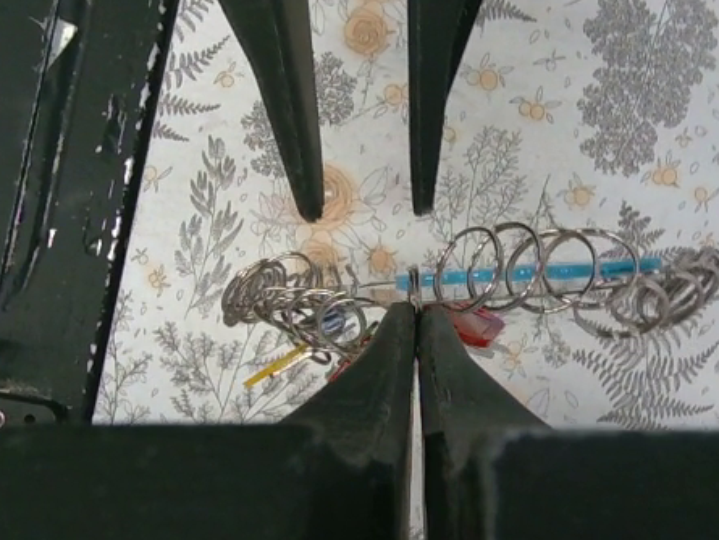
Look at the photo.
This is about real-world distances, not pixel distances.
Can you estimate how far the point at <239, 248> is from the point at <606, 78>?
25.5 cm
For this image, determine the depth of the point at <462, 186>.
39.1 cm
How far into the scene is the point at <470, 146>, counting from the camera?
39.0 cm
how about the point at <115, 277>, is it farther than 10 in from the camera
yes
